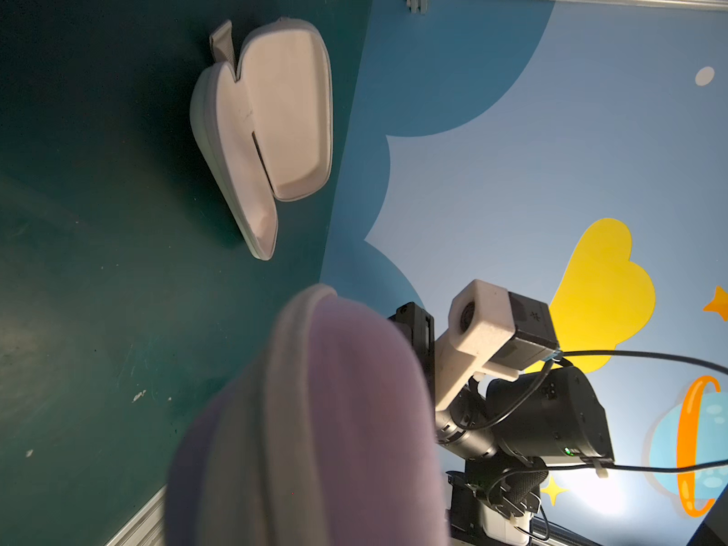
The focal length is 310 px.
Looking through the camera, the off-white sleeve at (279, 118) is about 29.4 cm away.
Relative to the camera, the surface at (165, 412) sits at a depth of 26.9 cm.
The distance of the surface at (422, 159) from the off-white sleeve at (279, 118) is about 41.6 cm.
